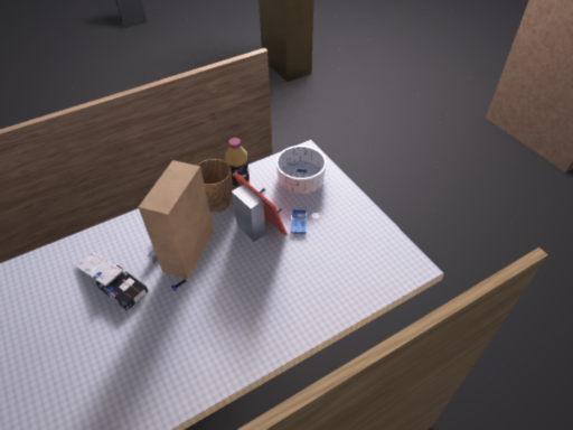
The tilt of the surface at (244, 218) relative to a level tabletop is 90°.
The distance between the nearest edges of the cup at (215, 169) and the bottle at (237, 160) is 1.8 cm.
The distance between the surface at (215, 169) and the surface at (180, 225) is 28.6 cm.
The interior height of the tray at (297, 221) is 0.8 cm.
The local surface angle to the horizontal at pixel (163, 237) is 90°.
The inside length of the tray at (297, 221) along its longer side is 7.1 cm.
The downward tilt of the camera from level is 48°.
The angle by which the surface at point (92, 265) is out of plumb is 76°.
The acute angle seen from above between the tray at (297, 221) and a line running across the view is 88°.
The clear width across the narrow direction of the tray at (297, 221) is 3.5 cm.
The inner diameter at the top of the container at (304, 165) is 13.1 cm.
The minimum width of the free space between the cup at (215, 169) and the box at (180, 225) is 5.4 cm.
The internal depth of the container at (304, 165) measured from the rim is 5.4 cm.
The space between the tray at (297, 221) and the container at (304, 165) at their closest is 6.8 cm.
